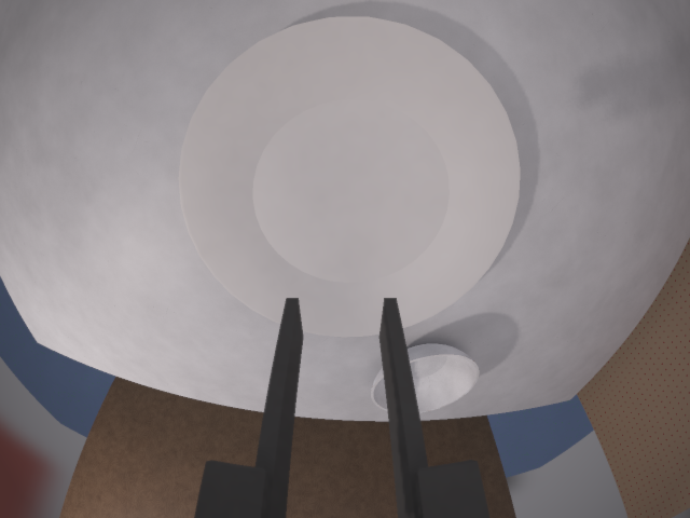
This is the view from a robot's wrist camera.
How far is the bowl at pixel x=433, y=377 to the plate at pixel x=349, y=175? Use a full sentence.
The vector from the bowl at pixel x=433, y=377 to the plate at pixel x=349, y=175 has a length of 27.8 cm.

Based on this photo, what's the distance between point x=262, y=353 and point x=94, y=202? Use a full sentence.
The vector from point x=262, y=353 to point x=94, y=202 has a length of 25.0 cm.

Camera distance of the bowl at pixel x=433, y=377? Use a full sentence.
Along the camera's viewing axis, the bowl at pixel x=433, y=377 is 34.5 cm out.

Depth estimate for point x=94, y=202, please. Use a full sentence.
From the lens, point x=94, y=202 is about 20.9 cm away.

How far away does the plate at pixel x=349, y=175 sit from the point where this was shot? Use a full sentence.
The camera's distance to the plate at pixel x=349, y=175 comes out to 20.7 cm.

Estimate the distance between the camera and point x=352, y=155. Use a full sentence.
The camera's distance to point x=352, y=155 comes out to 19.9 cm.

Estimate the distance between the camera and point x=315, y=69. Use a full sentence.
Point x=315, y=69 lies at roughly 15.9 cm from the camera.

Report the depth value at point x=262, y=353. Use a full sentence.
The distance between the lens and point x=262, y=353 is 32.1 cm.

